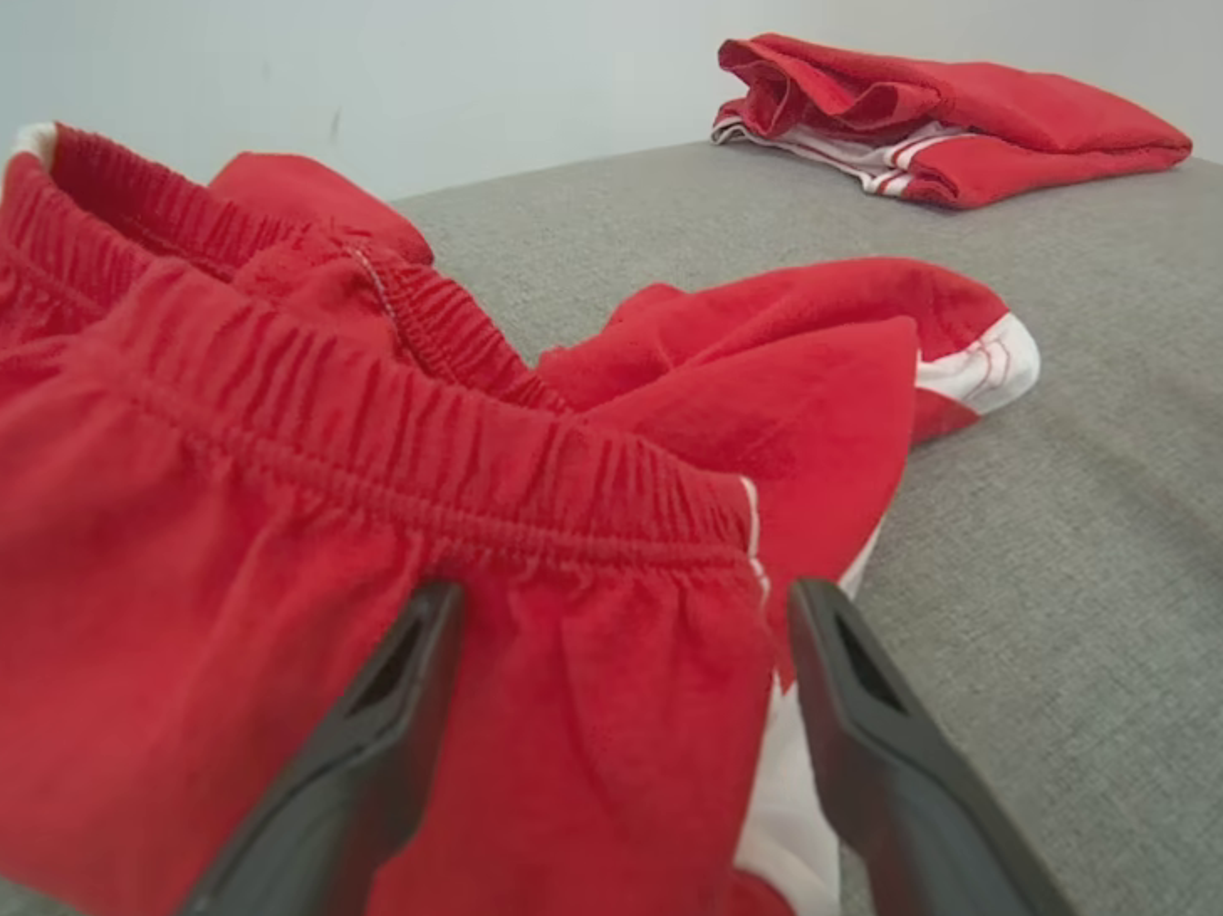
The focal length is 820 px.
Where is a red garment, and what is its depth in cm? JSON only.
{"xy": [958, 135], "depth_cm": 33.7}
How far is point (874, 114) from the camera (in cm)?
33.9
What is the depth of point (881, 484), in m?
0.154
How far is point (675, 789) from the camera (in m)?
0.101
